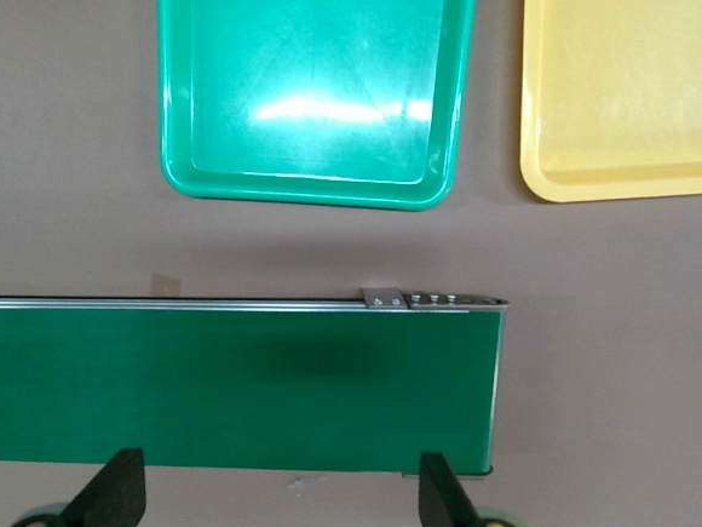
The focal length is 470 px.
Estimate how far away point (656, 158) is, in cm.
40.2
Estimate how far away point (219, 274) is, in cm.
45.2
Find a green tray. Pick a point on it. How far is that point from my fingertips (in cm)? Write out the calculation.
Where the fingertips would meet: pixel (286, 463), depth ≈ 16.4 cm
Green tray: pixel (323, 102), depth ≈ 40.7 cm
Ahead = object depth - fingertip depth = 40.7 - 16.4 = 24.3 cm
Right of the fingertips ≈ 1.6 cm
Down from the fingertips ≈ -22.5 cm
Total distance = √(ahead² + right² + down²) = √(24.3² + 1.6² + (-22.5)²) = 33.2 cm
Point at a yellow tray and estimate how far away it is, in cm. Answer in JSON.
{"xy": [611, 84], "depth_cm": 38.9}
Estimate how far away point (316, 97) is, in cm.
40.6
